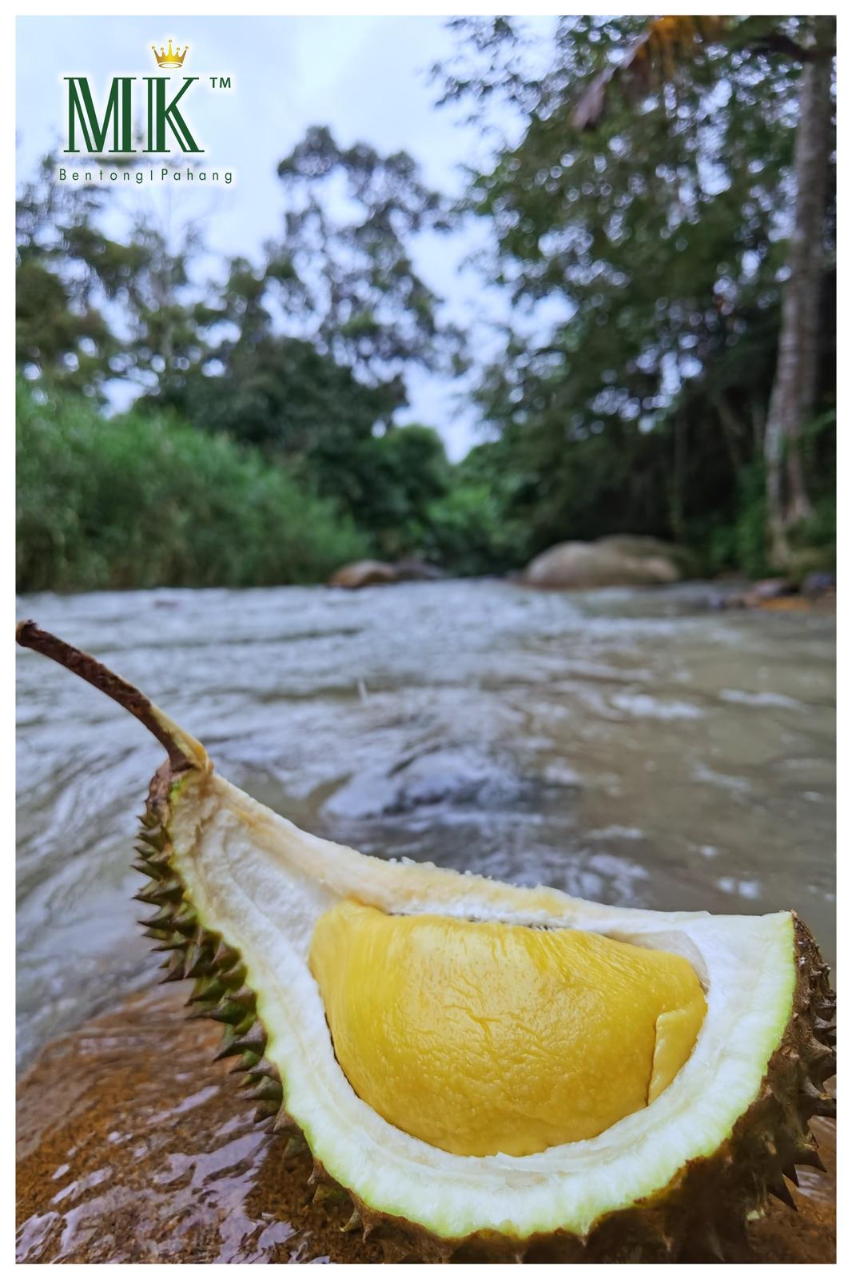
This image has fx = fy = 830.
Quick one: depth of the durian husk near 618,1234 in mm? ~234 mm
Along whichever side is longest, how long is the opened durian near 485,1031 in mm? ~299 mm
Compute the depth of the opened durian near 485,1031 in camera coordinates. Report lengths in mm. ~252 mm
